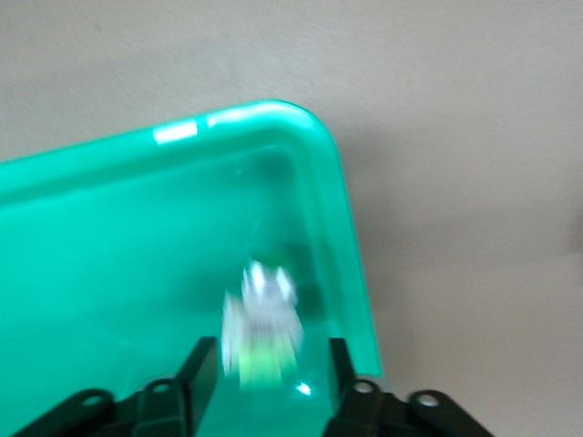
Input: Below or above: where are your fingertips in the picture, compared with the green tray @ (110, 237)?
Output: Below.
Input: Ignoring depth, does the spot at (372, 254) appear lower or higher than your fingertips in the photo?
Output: Higher.
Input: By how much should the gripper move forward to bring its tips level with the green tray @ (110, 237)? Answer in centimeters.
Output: 6.4 centimeters.
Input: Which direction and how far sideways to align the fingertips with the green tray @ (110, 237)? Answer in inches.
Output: Left by 4.2 inches.
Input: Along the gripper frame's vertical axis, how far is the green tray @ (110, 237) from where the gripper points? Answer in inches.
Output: Up by 1.9 inches.
